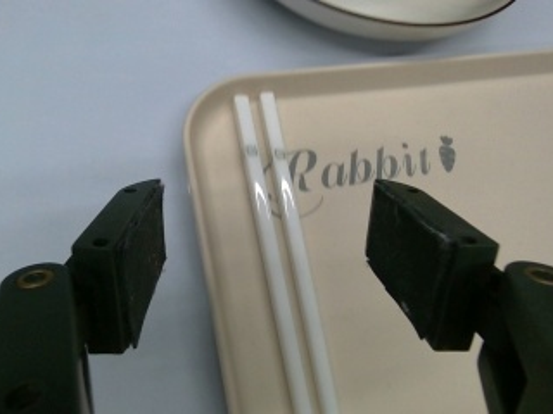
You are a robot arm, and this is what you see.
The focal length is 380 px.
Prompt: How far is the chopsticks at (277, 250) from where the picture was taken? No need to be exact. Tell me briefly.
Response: About 153 millimetres from the camera.

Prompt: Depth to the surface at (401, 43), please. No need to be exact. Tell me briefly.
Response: 218 millimetres, roughly.

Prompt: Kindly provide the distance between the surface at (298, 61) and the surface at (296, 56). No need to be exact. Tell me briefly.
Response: Straight line: 4 millimetres.

